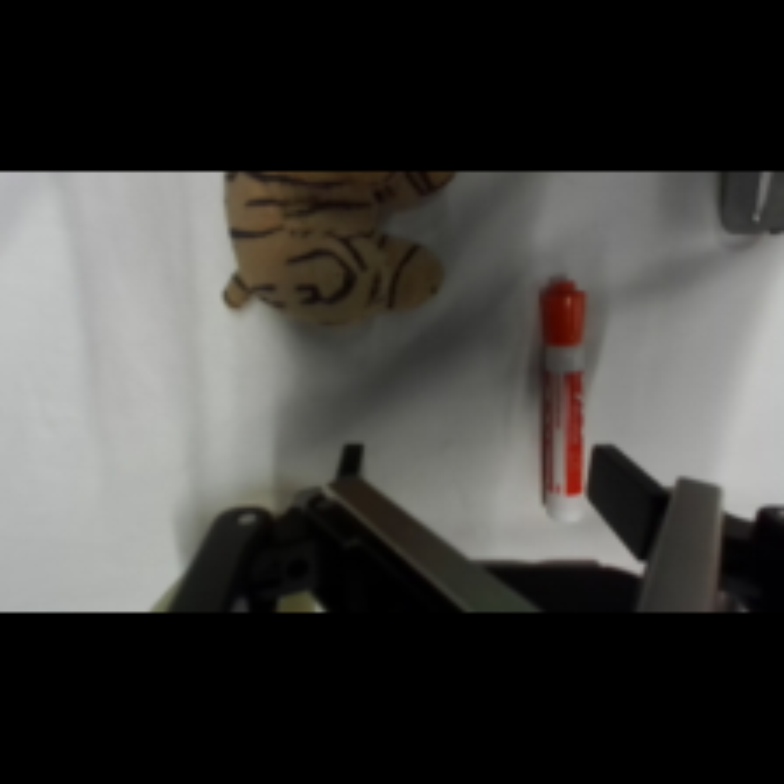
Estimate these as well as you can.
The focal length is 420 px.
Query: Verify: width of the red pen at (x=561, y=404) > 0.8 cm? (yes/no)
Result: Yes
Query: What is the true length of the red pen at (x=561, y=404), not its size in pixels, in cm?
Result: 12.7 cm
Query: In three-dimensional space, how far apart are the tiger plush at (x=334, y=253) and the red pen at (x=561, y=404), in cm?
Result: 13.9 cm
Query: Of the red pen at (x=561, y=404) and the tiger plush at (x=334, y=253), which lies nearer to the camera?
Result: The tiger plush
